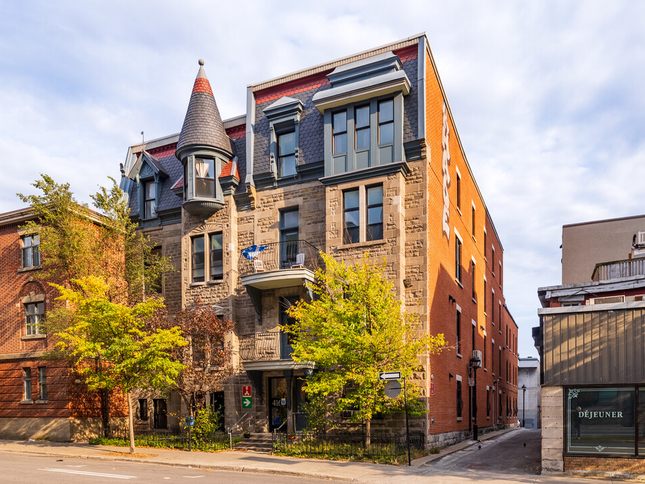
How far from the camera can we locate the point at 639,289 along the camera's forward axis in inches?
949

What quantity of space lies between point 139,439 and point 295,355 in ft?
32.0

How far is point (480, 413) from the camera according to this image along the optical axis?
33.6 m

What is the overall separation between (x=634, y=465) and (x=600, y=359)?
298 centimetres

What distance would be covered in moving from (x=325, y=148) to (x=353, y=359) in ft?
31.9

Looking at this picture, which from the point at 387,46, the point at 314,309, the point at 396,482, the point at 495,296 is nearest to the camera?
the point at 396,482

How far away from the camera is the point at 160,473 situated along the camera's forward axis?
637 inches

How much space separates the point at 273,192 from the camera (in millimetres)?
26035

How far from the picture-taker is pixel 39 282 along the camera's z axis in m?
27.6

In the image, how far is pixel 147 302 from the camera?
21808 mm

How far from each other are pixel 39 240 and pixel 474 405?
2477cm

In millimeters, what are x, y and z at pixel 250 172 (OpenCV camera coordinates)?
(-3356, -3265, 26435)

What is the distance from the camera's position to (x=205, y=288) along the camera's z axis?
26.7 meters

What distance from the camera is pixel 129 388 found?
21.1 m

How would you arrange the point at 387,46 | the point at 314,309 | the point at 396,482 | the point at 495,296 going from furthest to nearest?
the point at 495,296, the point at 387,46, the point at 314,309, the point at 396,482

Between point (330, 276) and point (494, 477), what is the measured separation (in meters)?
8.14

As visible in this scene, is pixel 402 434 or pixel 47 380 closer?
pixel 402 434

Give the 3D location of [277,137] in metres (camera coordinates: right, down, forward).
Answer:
(-2.12, -4.90, 26.39)

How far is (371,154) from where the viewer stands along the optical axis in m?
23.3

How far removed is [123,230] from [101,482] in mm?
15962

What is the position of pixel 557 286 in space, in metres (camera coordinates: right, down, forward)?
(11.32, 2.15, 26.97)

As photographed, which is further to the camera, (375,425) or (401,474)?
(375,425)

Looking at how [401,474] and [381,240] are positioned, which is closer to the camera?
[401,474]
